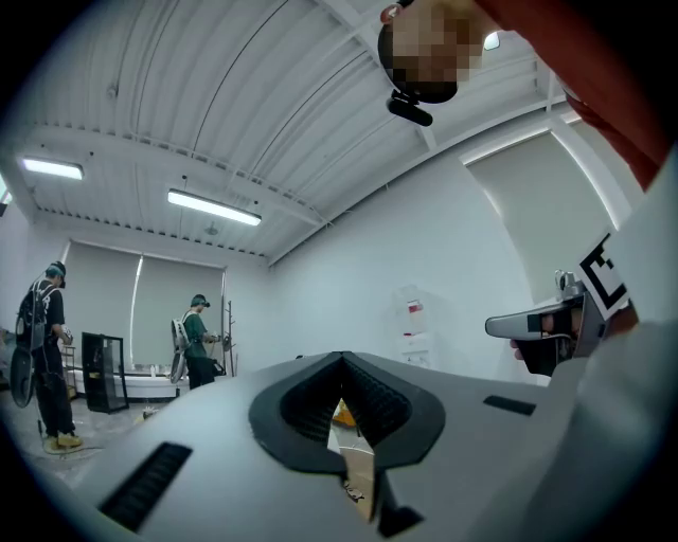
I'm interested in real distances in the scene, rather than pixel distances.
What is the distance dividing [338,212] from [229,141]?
65.59 inches

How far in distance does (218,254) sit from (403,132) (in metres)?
3.813

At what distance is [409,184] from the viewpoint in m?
1.825

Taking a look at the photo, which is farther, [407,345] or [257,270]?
[257,270]

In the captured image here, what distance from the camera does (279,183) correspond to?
1.914m

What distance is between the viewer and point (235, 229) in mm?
2572

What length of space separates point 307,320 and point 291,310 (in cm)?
50.2

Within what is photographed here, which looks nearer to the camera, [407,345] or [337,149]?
[407,345]

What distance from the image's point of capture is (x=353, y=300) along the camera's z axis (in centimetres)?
213.3

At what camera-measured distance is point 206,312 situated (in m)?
2.595

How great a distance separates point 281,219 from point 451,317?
2.781m

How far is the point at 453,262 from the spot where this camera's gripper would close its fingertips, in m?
1.746

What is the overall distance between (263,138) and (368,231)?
1.691 metres

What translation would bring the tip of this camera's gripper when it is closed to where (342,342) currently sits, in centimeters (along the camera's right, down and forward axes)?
(4.5, 94.8, 202.6)

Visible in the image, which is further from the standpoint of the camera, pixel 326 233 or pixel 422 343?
pixel 326 233

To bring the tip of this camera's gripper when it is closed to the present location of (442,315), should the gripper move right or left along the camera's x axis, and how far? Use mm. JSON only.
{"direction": "right", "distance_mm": 1024}

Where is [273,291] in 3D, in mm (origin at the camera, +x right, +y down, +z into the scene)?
(-1508, 476, 3552)

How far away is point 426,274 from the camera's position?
1.583 metres

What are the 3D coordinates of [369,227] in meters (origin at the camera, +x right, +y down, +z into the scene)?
(0.416, -0.609, 2.142)

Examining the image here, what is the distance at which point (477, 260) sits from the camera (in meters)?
1.271

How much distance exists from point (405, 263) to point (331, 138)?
5.346 feet

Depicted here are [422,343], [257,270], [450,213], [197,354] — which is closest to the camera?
[422,343]

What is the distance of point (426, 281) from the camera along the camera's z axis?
1570 mm

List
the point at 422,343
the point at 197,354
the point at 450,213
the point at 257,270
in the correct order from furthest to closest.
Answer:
the point at 257,270 → the point at 197,354 → the point at 450,213 → the point at 422,343

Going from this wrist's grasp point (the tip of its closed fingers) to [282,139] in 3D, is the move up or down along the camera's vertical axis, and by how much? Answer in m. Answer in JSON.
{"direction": "up", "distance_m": 1.463}

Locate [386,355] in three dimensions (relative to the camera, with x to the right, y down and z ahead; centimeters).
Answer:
(55.1, 98.4, 170.9)

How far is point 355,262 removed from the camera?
2206 mm
